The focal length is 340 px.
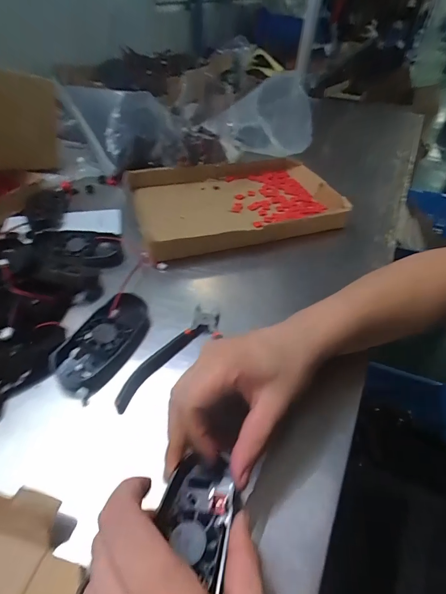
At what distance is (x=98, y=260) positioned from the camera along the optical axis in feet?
1.453

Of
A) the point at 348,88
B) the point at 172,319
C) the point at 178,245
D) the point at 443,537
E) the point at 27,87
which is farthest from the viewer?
the point at 348,88

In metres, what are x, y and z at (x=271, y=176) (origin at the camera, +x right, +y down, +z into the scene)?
(0.091, -0.230, 0.646)

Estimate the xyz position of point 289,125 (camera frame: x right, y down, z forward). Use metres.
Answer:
(0.177, -0.459, 0.908)

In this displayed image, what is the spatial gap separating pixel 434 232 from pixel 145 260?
6.341 ft

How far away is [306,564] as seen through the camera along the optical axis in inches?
8.89

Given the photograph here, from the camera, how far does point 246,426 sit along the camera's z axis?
24.1 centimetres

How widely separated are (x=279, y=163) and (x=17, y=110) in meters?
0.524

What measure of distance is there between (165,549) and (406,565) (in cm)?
50.6

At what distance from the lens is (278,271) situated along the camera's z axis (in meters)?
0.485

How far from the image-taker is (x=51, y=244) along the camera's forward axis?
0.456 meters

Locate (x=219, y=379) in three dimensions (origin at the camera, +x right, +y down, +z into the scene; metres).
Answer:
(-0.003, 0.057, 0.234)

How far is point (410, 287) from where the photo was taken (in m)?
0.337

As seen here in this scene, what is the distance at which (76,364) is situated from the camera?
331 millimetres

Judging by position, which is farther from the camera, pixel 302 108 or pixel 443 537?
pixel 302 108

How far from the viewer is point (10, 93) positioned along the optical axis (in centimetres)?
63.5

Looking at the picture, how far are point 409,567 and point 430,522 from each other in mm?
69

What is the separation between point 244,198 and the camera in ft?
1.924

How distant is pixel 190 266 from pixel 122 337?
14.5 centimetres

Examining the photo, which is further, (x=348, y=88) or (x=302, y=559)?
(x=348, y=88)

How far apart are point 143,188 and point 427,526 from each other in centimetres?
70.0

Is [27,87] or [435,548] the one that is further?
[27,87]

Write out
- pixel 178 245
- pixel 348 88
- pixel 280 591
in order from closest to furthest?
pixel 280 591 → pixel 178 245 → pixel 348 88
